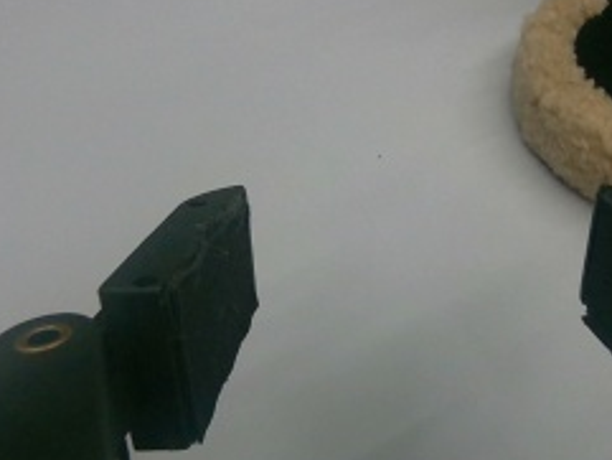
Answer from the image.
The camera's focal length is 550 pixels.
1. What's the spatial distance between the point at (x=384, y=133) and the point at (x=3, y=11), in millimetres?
196 millimetres.
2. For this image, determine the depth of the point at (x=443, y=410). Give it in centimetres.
14.0 centimetres.
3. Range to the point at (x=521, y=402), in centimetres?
13.8 centimetres.
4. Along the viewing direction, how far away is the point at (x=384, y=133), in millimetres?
207 millimetres.
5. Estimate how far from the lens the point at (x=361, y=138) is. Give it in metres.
0.207 metres.
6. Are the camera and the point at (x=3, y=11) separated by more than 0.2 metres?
Yes.
